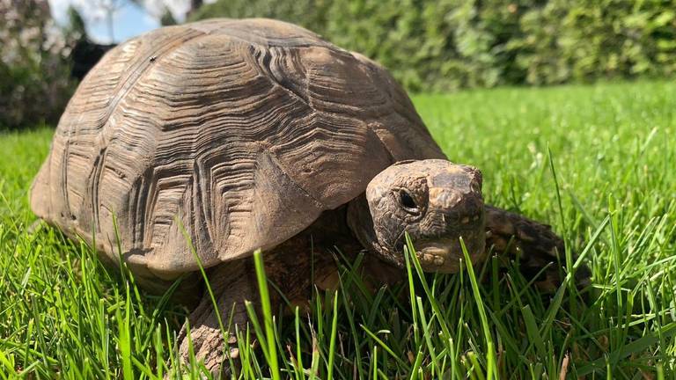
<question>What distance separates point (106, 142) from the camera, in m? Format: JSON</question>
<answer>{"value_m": 0.299}</answer>
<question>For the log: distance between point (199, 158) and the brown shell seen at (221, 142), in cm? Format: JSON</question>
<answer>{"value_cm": 1.0}</answer>
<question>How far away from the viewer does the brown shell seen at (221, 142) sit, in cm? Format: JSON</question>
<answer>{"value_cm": 27.5}</answer>
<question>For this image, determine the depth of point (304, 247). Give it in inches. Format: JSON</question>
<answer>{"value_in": 11.1}</answer>
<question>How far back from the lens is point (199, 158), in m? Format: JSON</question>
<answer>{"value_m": 0.274}</answer>
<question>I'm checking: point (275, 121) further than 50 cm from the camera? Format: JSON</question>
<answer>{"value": false}</answer>
